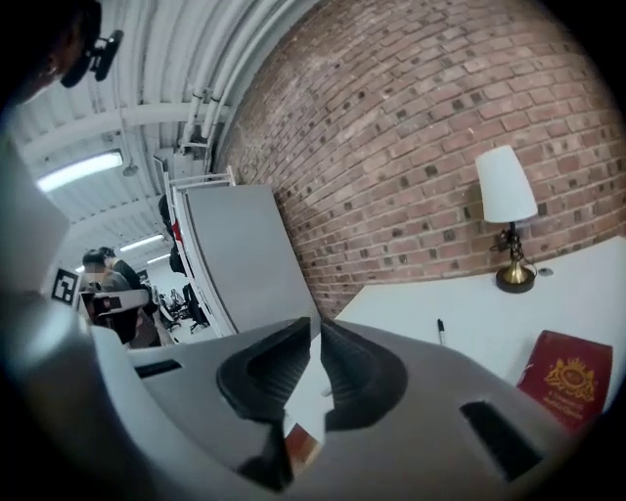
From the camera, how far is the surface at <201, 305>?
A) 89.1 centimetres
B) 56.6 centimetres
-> A
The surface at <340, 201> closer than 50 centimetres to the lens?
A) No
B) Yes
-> A
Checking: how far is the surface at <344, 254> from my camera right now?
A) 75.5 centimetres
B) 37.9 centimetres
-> A
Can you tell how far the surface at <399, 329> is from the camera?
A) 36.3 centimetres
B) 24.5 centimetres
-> A
